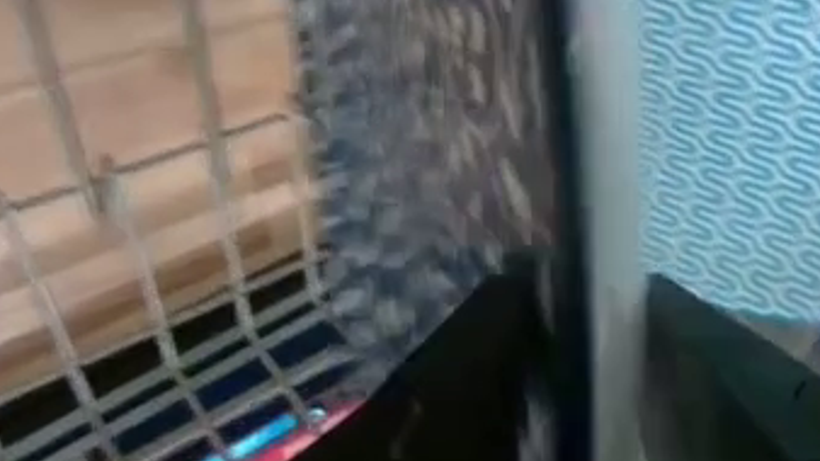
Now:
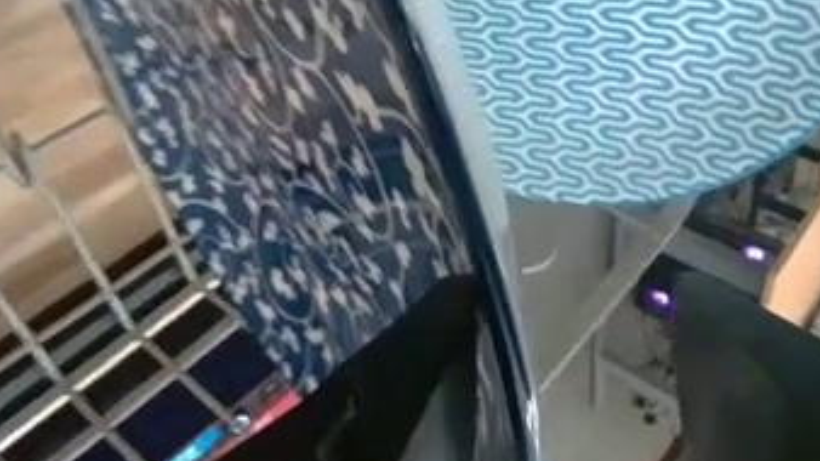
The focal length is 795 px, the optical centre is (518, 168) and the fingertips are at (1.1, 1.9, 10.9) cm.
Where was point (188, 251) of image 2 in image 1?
[320, 270]
